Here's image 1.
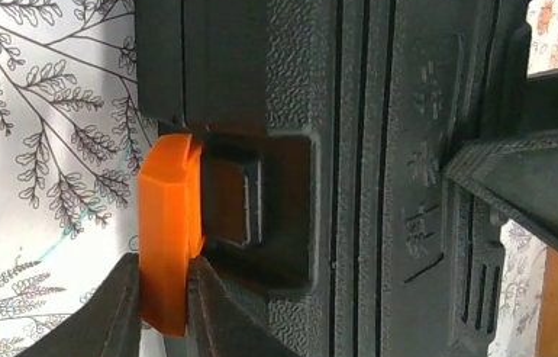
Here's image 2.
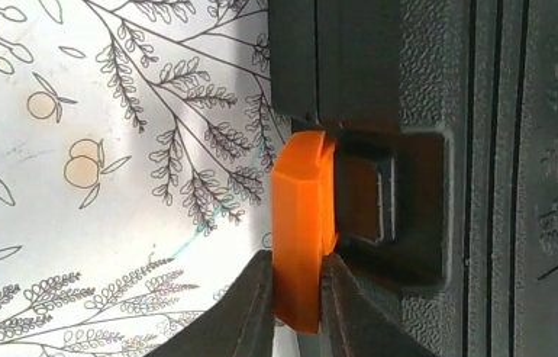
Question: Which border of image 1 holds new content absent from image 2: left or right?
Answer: right

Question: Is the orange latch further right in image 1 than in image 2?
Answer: no

